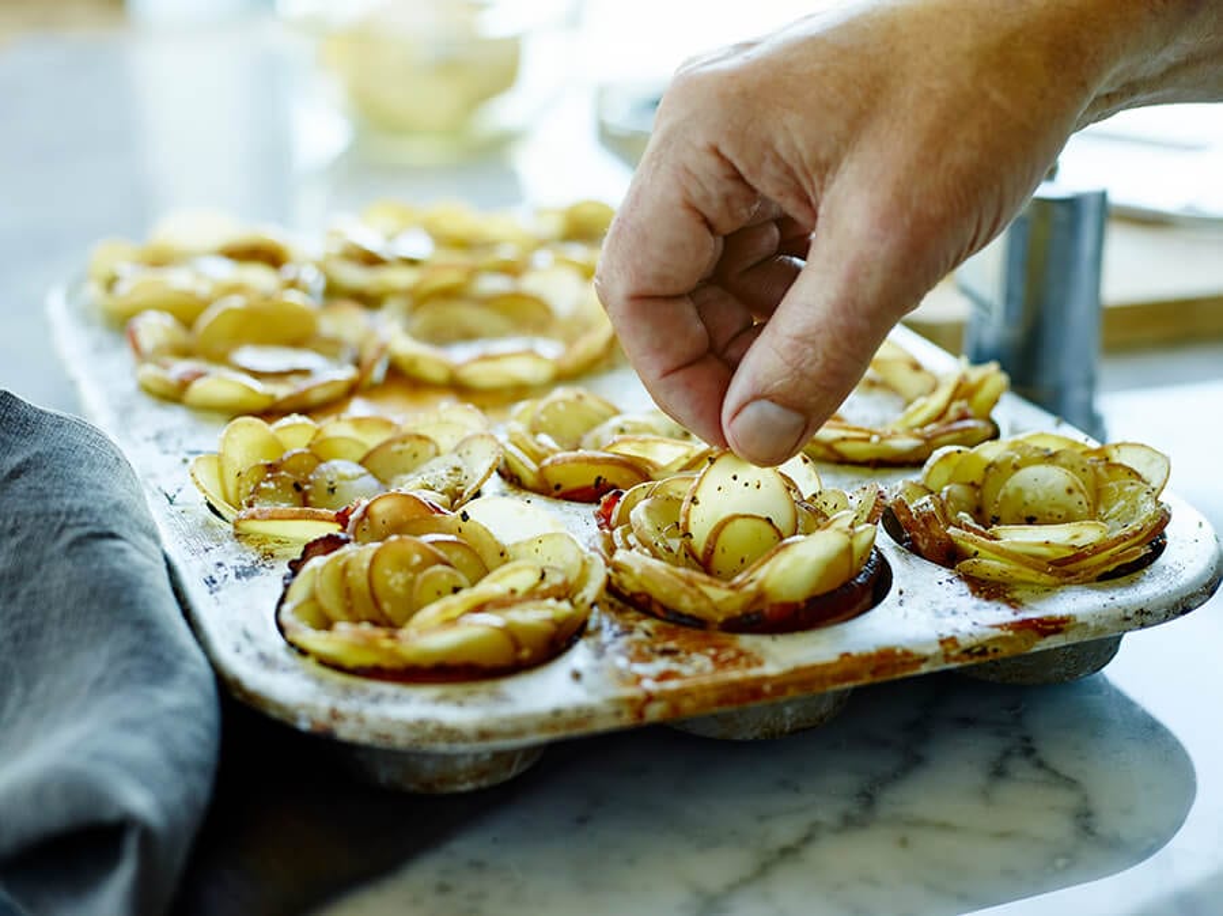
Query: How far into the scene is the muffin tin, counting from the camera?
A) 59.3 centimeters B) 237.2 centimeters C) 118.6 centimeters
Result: A
